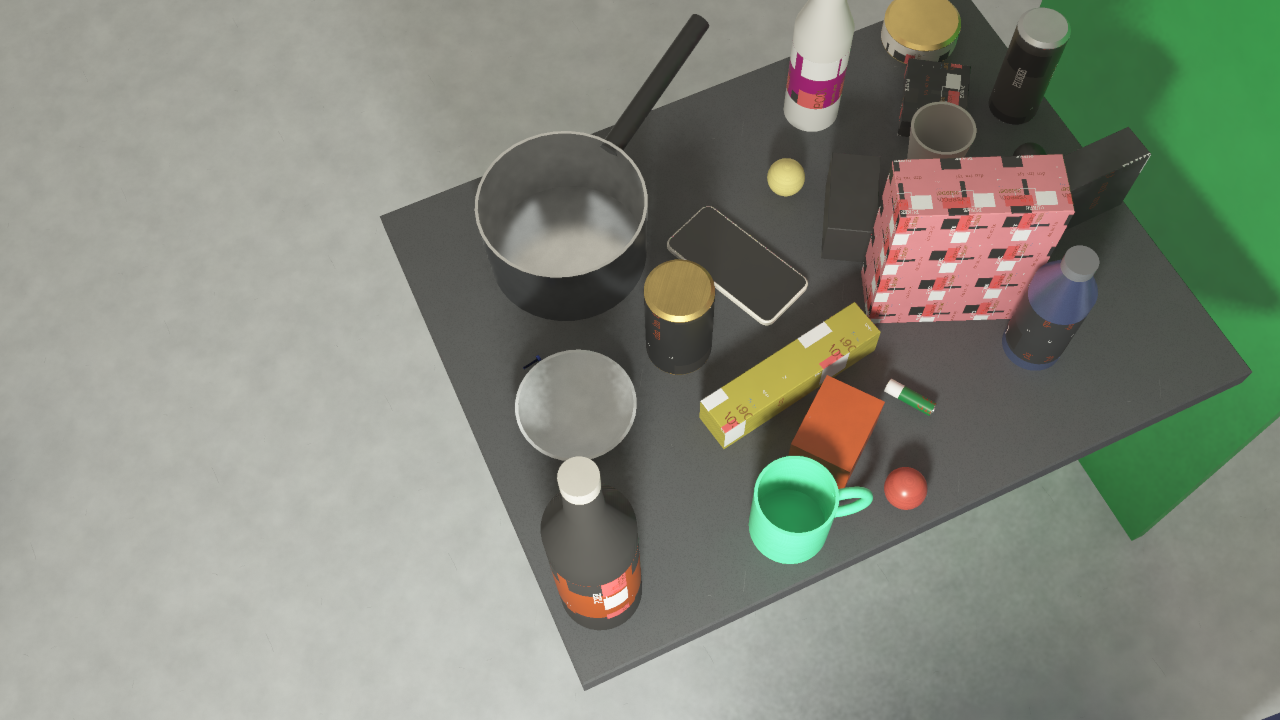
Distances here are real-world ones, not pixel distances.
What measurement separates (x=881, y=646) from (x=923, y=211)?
3.139 feet

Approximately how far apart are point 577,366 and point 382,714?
0.850m

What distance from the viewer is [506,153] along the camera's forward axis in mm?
1224

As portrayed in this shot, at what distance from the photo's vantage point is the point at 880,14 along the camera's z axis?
2348mm

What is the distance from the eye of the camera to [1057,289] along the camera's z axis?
109.5cm

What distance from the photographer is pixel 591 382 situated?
1209 mm

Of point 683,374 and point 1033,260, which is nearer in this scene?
point 1033,260

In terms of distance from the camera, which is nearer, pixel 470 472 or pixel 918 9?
pixel 918 9

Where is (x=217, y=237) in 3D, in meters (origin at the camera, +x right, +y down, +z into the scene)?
(-0.750, -0.217, 2.165)

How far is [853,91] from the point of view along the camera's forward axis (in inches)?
53.67

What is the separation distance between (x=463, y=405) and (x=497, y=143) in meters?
1.124

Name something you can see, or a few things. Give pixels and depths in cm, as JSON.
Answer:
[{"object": "can", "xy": [1029, 65], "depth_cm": 124.7}, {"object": "box", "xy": [850, 206], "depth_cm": 122.7}]

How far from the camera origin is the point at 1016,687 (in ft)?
5.890

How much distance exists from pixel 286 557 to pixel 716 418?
1015 millimetres

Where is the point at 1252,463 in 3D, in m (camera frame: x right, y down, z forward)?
(0.973, 0.164, 1.937)

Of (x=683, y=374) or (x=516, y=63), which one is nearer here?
(x=683, y=374)

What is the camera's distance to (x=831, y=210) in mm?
1226

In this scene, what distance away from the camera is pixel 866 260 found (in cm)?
122.9
